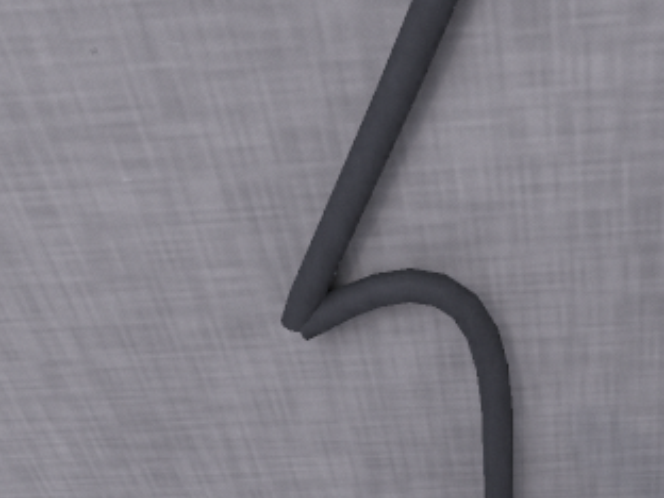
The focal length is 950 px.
Q1. Pixel (631, 30) and pixel (30, 435): which of them is farther from the lens?
A1. Pixel (30, 435).

Q2. distance from camera to pixel (499, 39)? Roughly is fine.
A2. Around 16 centimetres.

Q3. What's the difference between how far pixel (503, 488) is and how far pixel (198, 98) is from the camera? Roughly is fine.
A3. Around 4 centimetres.

